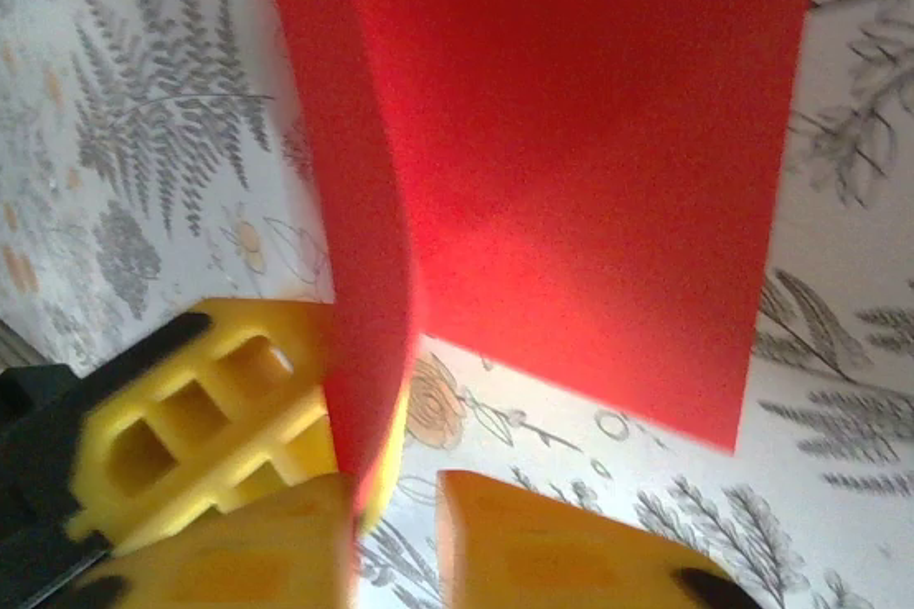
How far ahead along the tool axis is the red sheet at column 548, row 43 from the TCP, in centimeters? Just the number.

4.7

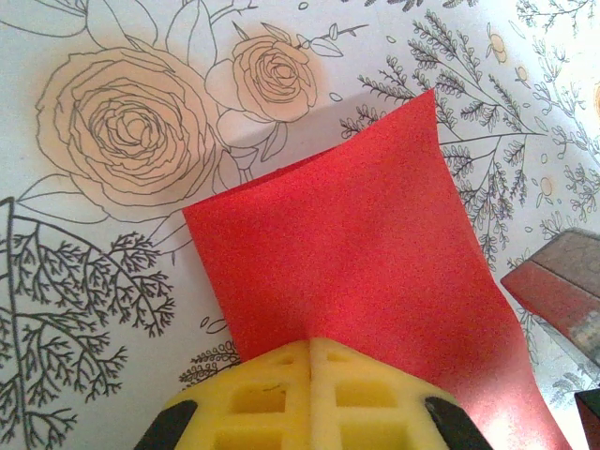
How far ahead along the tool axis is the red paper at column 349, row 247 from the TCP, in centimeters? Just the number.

2.3

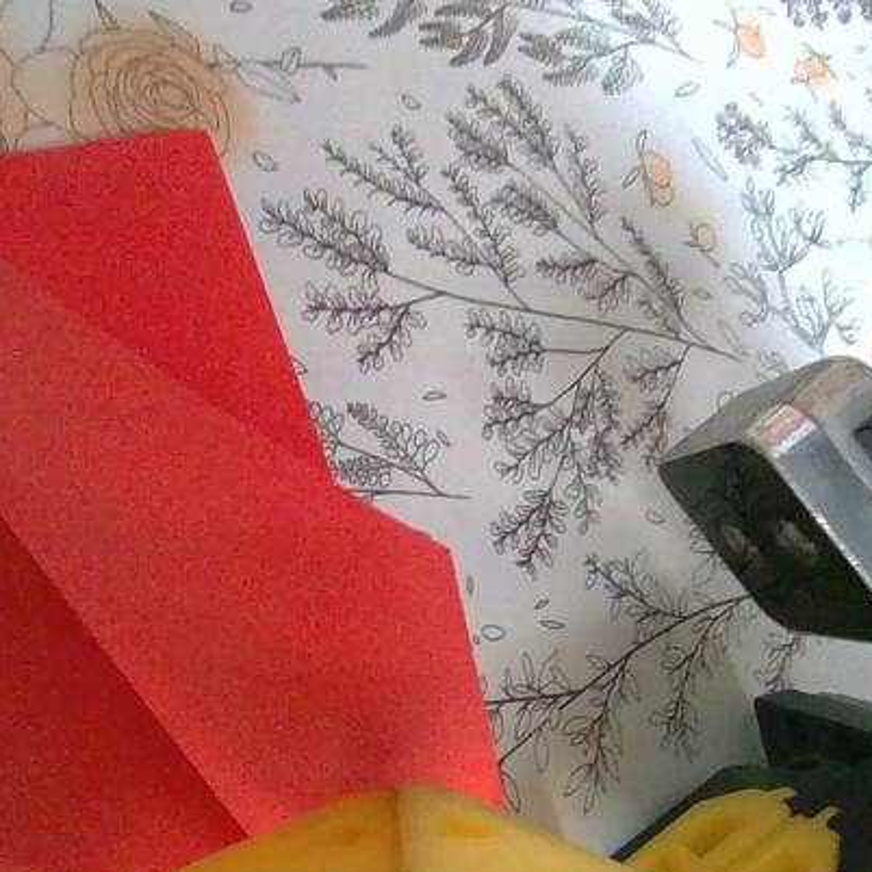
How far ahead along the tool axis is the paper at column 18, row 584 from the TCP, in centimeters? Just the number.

3.3

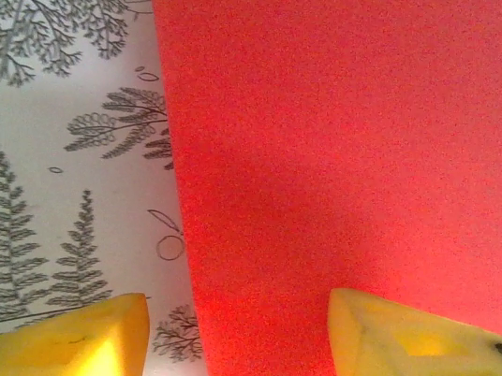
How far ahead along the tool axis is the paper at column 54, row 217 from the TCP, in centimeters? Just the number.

1.7

